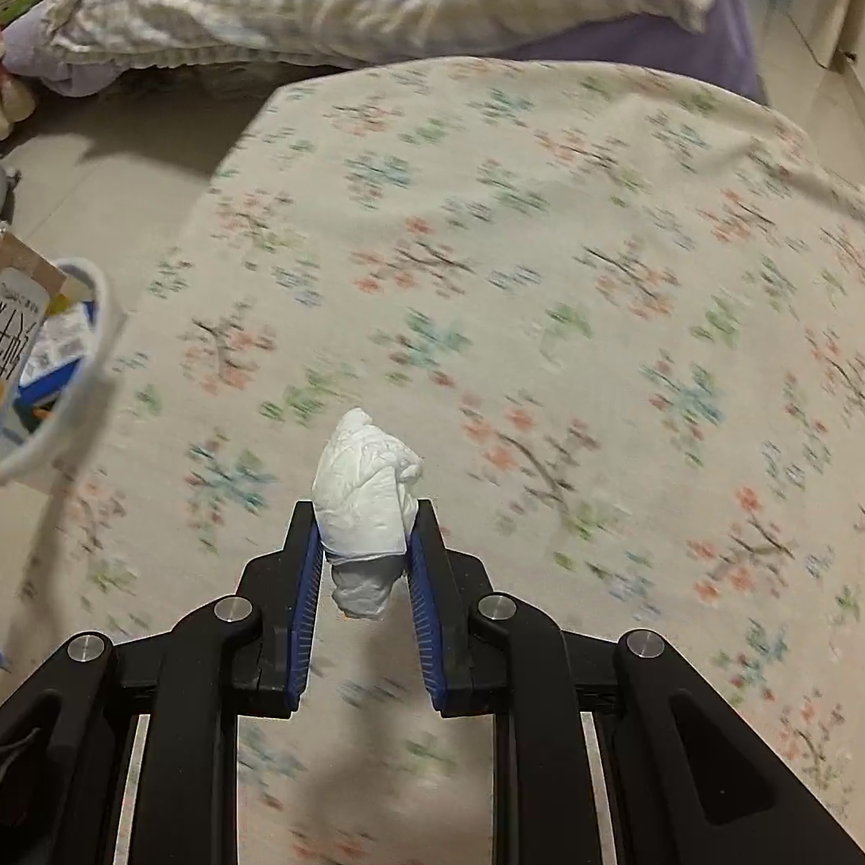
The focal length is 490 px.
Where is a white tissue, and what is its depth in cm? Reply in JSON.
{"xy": [363, 501], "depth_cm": 10.8}
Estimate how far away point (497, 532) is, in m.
0.181
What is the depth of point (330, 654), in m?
0.171
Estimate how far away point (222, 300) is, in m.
0.256
